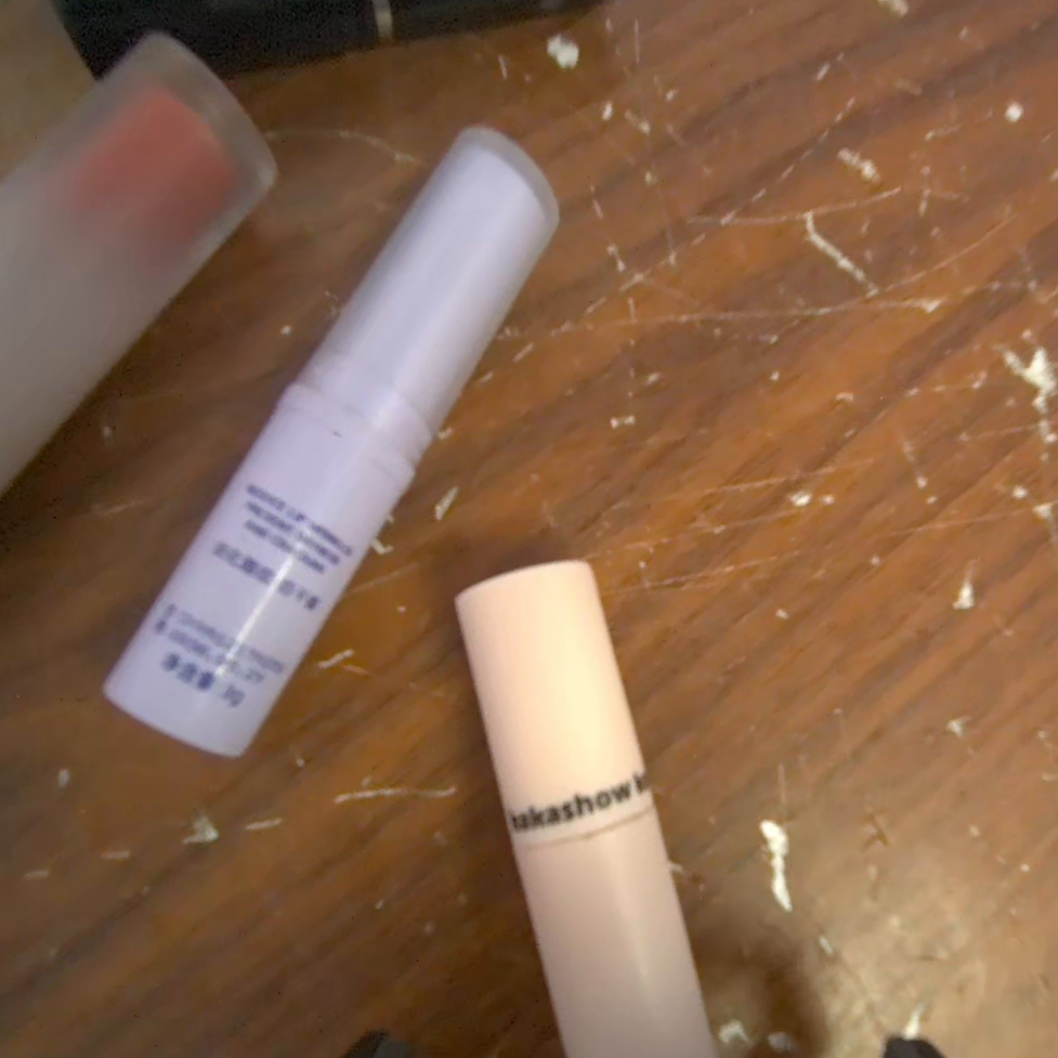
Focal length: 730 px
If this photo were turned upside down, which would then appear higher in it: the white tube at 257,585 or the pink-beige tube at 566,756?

the pink-beige tube

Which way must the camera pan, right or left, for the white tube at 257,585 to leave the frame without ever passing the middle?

right

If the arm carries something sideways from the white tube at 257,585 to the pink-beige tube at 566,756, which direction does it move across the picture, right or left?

right

